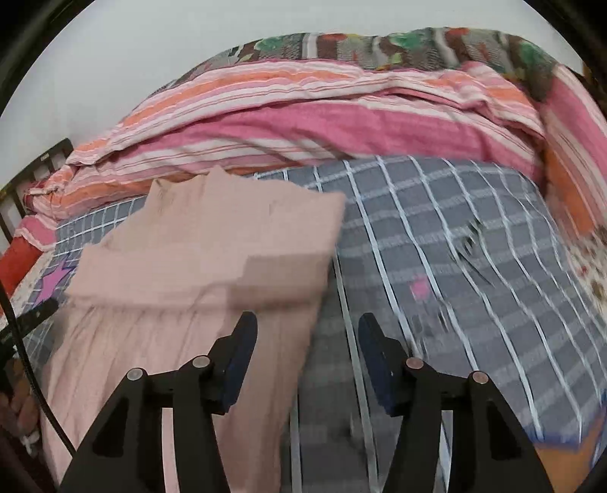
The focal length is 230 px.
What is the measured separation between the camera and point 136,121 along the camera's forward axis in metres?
0.299

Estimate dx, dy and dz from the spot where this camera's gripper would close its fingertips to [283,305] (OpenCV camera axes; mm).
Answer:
(-19, -1, 43)

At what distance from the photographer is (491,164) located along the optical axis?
0.229 meters

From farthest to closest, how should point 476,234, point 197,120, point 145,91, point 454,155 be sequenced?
point 145,91 > point 197,120 > point 454,155 > point 476,234

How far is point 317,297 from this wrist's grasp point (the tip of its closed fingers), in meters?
0.049

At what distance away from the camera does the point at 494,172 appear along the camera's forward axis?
220 mm

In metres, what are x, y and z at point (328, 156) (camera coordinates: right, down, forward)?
(0.028, -0.140, 0.296)

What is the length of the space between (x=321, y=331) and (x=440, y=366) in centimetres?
8.6

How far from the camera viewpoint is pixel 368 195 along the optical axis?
25.6cm

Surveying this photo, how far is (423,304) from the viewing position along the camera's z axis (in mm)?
165

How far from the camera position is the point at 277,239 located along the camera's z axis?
21.7cm

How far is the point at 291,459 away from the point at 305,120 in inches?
13.52

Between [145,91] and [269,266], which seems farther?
[145,91]

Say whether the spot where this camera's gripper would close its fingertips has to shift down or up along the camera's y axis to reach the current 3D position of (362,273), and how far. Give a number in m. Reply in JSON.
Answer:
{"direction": "up", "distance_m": 0.024}

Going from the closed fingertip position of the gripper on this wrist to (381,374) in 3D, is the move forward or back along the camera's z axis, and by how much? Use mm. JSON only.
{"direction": "back", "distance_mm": 51}

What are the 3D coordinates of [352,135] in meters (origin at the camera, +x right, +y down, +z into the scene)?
(0.058, -0.161, 0.273)

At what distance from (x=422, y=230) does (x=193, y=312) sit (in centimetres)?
23.0

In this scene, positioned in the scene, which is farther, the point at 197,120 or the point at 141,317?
the point at 197,120

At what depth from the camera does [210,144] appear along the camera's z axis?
0.305 meters

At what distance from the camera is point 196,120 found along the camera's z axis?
0.935 feet

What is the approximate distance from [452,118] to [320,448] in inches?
14.96

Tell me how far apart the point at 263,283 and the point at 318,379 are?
0.085 meters

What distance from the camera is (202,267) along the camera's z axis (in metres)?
0.202

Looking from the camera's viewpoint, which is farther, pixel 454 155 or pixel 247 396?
pixel 454 155

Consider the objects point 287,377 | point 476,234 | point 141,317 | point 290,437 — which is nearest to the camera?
point 290,437

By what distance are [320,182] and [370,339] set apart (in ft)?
0.735

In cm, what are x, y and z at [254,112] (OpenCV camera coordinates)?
(-7.4, -20.5, 27.6)
